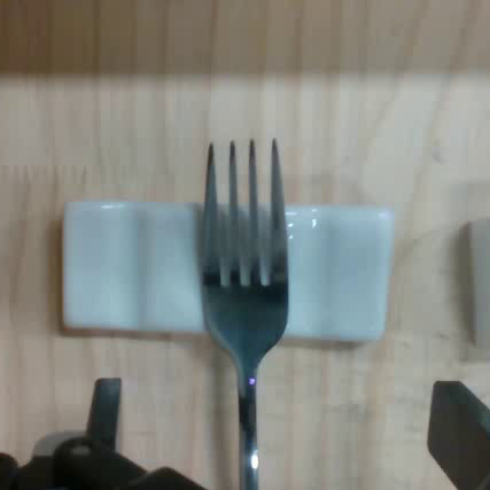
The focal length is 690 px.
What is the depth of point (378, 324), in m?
0.229
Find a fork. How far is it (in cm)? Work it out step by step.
Position in the image: (245, 287)
Opposite edges: (207, 327), (286, 325)
Apparent size = √((286 - 207)² + (327 - 325)²) = 79 px
True size ≈ 2.6 cm
Depth = focal length · true size / apparent size = 690 · 2.6 / 79 = 22.7 cm
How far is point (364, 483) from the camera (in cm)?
24.3
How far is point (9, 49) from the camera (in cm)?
25.9
